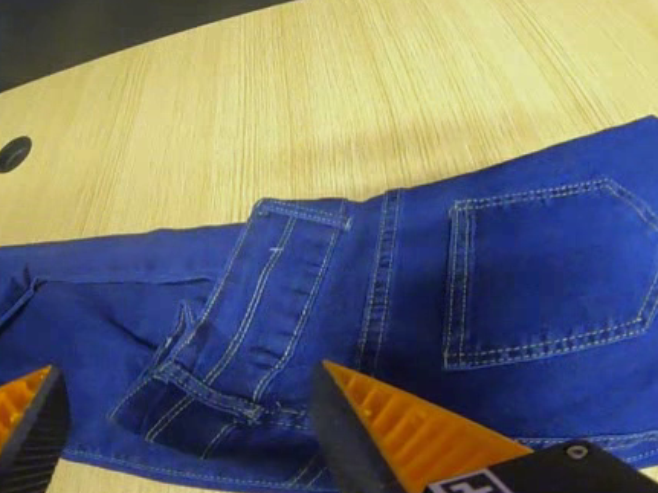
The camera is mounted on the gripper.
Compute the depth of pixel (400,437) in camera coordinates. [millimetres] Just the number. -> 115
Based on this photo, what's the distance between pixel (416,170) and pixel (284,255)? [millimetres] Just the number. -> 116
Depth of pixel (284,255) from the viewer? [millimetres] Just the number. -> 286
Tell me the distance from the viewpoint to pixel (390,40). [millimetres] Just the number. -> 405
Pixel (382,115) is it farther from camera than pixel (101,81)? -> no
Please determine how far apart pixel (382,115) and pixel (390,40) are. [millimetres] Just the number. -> 105
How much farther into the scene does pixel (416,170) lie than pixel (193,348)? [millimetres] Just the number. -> 84
